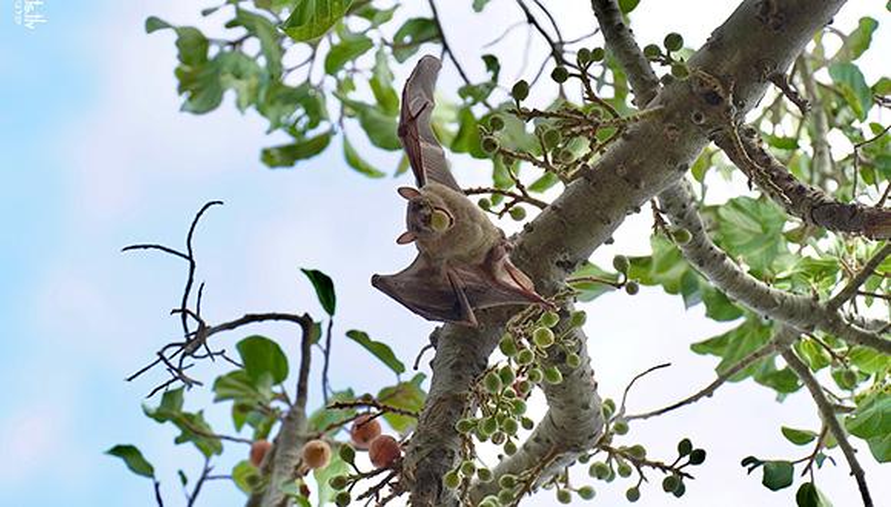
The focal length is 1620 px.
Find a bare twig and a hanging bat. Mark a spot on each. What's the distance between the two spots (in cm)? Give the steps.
Bare twig: pixel (724, 375), depth ≈ 199.5 cm
Hanging bat: pixel (446, 228), depth ≈ 144.6 cm
Difference in the image plane ≈ 38.3 cm
Depth difference = 199.5 - 144.6 = 54.9 cm
Distance = sqrt(difference in the image plane^2 + depth difference^2) = sqrt(38.3^2 + 54.9^2) = 66.9 cm
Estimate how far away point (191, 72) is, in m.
2.797
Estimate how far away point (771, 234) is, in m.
2.180
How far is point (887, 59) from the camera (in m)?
2.673
